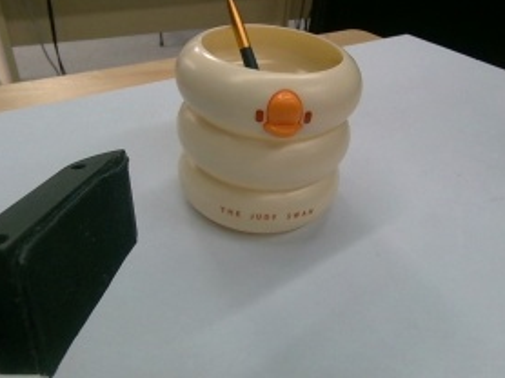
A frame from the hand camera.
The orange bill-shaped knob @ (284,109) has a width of 1.7 cm.
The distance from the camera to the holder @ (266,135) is 19.1 cm.
